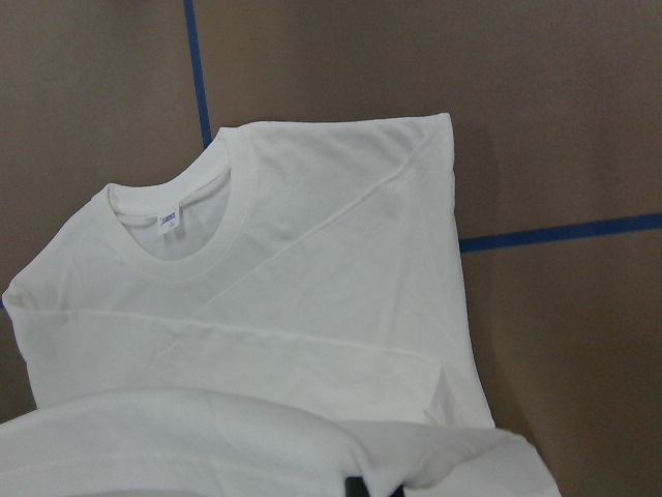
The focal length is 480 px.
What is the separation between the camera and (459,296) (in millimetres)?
361

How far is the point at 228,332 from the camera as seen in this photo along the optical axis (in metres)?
0.440

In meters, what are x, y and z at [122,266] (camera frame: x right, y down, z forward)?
(-0.212, 0.020, 0.484)

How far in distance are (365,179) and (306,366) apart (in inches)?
6.54

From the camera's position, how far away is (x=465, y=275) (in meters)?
0.360

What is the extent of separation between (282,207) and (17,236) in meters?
0.341

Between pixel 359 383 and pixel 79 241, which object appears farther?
pixel 79 241

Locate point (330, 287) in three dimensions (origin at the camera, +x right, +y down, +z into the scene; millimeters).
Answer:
(-2, 34, 401)

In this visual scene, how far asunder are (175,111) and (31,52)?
214 millimetres

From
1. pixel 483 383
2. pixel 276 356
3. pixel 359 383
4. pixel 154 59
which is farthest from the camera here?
pixel 154 59

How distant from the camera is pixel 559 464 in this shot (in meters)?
0.341

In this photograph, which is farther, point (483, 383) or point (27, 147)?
point (27, 147)

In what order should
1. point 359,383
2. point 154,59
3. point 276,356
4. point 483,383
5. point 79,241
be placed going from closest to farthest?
point 483,383 < point 359,383 < point 276,356 < point 154,59 < point 79,241

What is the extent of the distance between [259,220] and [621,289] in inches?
11.19

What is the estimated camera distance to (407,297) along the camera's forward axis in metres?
0.376

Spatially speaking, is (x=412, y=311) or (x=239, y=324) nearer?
(x=412, y=311)

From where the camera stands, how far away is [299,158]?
1.338 feet

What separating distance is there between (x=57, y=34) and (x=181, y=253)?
28.3 cm

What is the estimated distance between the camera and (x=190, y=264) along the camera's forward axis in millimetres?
453

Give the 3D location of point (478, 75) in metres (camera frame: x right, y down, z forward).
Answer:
(0.108, -0.127, 0.352)

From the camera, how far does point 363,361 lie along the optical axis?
0.391m

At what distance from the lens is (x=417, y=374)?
0.375 metres

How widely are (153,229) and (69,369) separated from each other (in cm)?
19.1
